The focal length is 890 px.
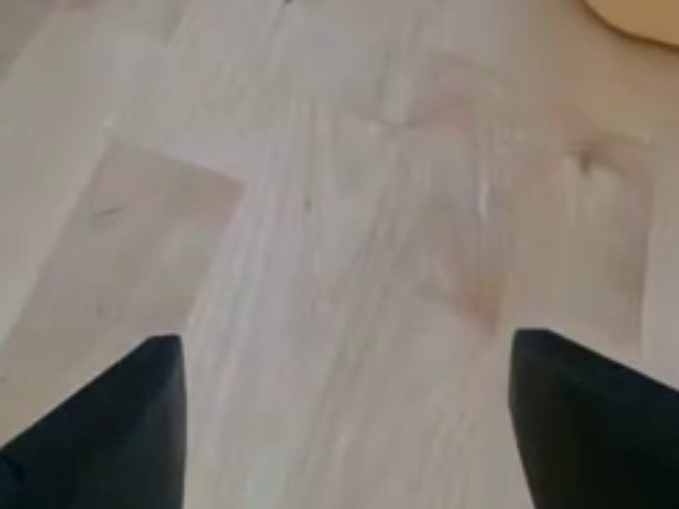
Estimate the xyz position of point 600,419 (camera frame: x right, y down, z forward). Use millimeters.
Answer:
(24, 15, 86)

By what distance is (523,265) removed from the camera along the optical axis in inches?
12.16

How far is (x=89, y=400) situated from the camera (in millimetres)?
84

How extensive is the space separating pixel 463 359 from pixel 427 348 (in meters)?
0.012

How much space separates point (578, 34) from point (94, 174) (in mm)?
209

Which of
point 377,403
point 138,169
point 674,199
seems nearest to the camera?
point 377,403

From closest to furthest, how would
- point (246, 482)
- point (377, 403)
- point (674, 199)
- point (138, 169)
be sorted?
point (246, 482) < point (377, 403) < point (138, 169) < point (674, 199)

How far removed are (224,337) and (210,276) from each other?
0.021 m

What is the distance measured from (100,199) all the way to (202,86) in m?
0.061

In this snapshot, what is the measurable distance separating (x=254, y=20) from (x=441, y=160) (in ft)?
0.301

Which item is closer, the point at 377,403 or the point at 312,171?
the point at 377,403

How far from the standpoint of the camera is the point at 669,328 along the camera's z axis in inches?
12.16

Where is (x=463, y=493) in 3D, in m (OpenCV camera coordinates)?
(0.035, 0.068, 0.264)

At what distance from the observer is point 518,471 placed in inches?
10.67

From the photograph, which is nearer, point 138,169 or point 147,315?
point 147,315

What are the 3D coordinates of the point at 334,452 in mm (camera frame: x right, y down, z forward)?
(-2, 57, 262)

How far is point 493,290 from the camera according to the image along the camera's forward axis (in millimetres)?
302

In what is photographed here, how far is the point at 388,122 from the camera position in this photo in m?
0.329

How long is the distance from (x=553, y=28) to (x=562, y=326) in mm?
139

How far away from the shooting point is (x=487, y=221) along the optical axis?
1.035 feet

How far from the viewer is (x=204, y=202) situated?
0.295 meters

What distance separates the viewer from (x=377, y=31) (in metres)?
0.353

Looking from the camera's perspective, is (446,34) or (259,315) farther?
(446,34)
